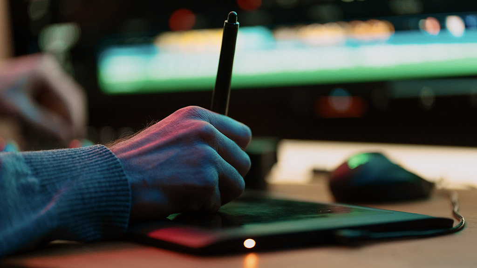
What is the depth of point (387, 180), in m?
1.020
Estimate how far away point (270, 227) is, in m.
0.820
